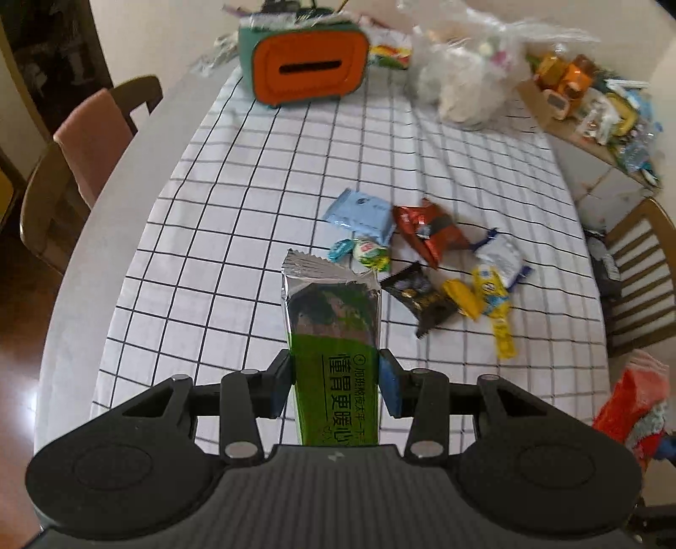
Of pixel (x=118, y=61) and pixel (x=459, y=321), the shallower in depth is pixel (x=459, y=321).
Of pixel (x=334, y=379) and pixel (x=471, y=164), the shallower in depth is pixel (x=334, y=379).
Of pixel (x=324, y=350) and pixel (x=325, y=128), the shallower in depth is pixel (x=324, y=350).
